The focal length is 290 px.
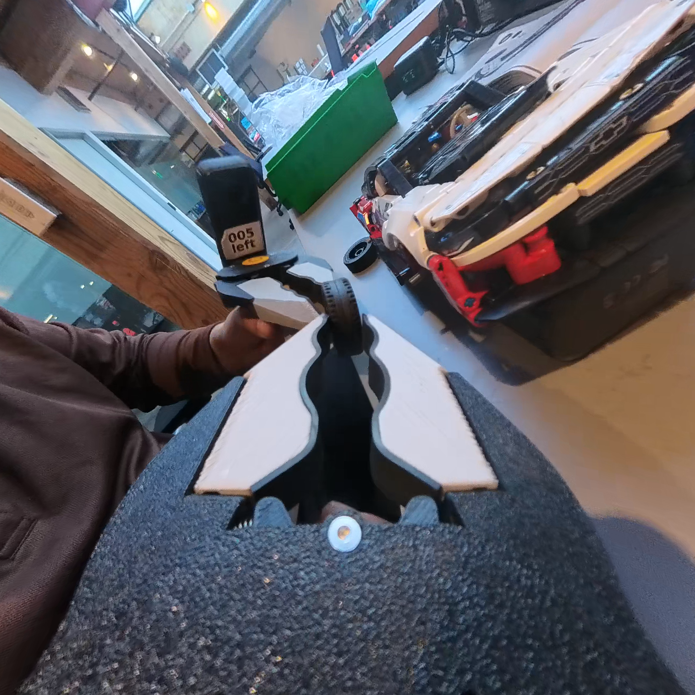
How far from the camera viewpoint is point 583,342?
5.28 inches

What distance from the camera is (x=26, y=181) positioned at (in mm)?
695

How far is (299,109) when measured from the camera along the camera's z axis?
832 mm

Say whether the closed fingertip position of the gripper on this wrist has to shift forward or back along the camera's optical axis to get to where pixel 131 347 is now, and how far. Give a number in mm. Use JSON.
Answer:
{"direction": "forward", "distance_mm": 226}

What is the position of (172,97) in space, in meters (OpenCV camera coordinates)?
(-2.479, -3.545, 4.130)

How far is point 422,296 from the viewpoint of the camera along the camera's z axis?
24.3 centimetres

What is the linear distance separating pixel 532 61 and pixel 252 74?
651.7 cm

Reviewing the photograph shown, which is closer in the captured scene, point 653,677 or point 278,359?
point 653,677

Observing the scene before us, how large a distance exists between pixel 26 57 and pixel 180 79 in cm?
184.8

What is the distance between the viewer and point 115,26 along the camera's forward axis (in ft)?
12.072

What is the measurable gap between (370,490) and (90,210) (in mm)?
998

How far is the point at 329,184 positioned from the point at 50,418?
23.31 inches

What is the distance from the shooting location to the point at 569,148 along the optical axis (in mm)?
92

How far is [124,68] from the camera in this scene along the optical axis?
4772 mm

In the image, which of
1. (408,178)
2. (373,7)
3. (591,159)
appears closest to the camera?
(591,159)

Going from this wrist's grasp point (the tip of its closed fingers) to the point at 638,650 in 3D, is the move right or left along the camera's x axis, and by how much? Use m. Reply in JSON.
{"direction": "right", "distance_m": 0.043}

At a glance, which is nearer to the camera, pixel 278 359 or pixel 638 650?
pixel 638 650

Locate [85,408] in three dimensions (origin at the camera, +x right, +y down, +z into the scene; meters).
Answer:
(-0.250, 0.058, 0.278)

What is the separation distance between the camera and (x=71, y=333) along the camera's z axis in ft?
1.124

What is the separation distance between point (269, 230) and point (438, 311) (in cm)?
443.0

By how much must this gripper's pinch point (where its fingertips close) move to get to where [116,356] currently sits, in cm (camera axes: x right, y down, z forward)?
(-28.8, 2.5, 21.1)

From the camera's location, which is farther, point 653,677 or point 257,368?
point 257,368

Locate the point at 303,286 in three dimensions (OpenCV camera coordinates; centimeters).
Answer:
(-3.5, -4.8, 23.1)

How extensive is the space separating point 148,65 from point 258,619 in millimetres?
6083

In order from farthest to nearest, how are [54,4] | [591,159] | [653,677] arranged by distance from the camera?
[54,4] → [591,159] → [653,677]

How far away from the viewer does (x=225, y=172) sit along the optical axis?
230mm

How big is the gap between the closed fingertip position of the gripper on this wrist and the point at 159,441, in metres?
0.305
